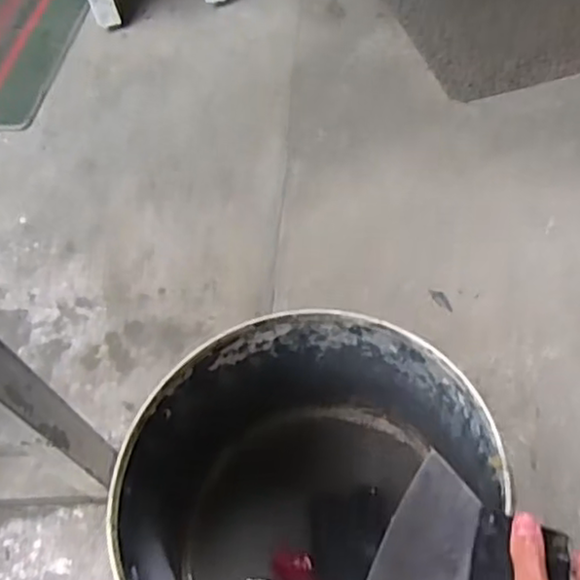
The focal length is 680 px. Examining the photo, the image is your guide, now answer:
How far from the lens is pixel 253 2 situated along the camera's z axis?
1.421m

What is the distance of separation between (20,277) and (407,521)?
0.834m

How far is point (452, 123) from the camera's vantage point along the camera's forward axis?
47.11 inches

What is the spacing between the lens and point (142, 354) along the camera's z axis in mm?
1007

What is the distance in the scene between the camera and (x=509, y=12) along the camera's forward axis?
1.317m

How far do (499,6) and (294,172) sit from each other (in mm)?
584

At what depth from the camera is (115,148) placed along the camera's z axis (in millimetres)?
1231

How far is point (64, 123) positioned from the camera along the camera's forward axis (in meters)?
1.282

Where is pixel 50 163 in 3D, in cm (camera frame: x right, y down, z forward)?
(-43.9, -23.4, 123.7)

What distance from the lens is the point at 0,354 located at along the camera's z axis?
64.6 centimetres

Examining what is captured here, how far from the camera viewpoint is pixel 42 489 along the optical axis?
0.896 m

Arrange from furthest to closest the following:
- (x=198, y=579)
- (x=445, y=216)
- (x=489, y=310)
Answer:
1. (x=445, y=216)
2. (x=489, y=310)
3. (x=198, y=579)

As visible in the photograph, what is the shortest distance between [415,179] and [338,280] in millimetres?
246

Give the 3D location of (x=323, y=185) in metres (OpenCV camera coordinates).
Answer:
(0.057, -0.179, 1.141)

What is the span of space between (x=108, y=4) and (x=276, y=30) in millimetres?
361

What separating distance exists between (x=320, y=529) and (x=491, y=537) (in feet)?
0.820

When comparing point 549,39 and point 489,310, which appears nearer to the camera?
point 489,310

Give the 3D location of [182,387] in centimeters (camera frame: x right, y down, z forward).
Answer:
(-9.7, 8.7, 61.7)

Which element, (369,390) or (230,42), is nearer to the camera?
(369,390)

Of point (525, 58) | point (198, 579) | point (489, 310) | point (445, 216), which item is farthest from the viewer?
point (525, 58)

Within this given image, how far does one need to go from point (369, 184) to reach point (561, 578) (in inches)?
30.66

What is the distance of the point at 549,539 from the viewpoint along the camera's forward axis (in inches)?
18.76
